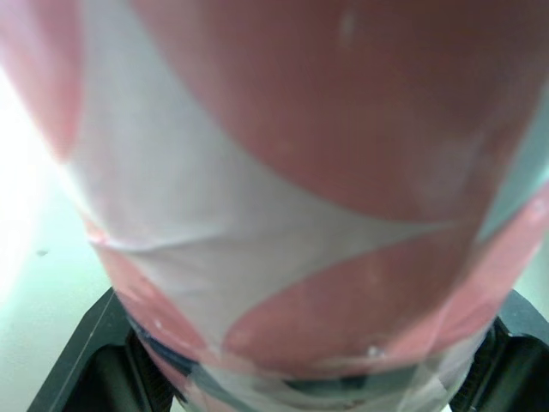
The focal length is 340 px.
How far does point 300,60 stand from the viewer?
37 mm

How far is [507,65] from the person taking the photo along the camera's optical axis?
46 mm

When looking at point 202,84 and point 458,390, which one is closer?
point 202,84

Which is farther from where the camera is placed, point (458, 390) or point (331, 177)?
point (458, 390)

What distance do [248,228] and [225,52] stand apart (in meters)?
0.020

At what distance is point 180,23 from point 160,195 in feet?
0.066

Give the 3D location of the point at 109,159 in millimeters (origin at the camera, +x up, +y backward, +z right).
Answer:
(6, -45, -22)

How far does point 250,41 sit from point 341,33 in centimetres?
1.0

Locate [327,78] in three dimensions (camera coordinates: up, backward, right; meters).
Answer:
(0.014, -0.038, 0.006)

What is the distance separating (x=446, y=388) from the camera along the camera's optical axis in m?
0.061

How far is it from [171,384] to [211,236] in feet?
0.123

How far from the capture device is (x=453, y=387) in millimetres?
62

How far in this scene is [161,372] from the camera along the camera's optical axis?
0.208 ft

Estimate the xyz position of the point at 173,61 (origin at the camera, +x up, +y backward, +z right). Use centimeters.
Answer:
(1.6, -3.8, -1.2)

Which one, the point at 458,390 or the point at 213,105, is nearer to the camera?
the point at 213,105

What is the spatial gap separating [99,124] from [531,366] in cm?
7.9

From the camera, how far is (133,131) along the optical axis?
0.042m

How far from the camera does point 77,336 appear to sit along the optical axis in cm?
6.2

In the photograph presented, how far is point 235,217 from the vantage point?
0.136ft

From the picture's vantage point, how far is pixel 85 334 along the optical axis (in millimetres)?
61
